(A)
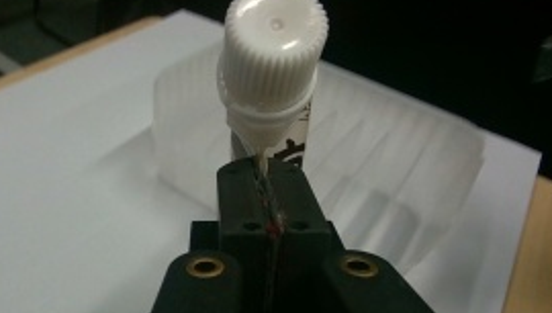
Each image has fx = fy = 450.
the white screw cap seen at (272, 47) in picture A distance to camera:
3.2 in.
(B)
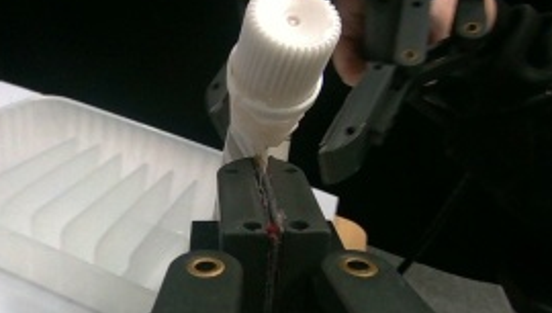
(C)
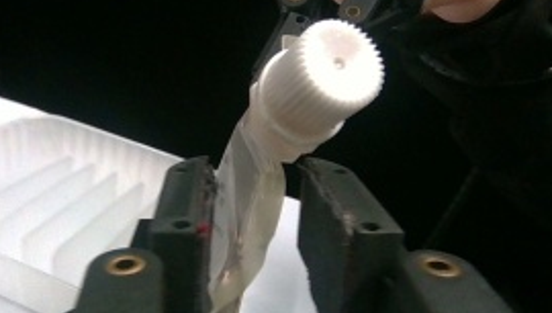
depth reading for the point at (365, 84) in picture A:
15.5 in.
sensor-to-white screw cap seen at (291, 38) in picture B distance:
3.1 in.
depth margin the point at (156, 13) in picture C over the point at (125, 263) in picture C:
33.9 in.
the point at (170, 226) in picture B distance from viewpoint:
13.2 in.
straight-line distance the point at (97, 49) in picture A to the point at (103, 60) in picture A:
1.1 in.
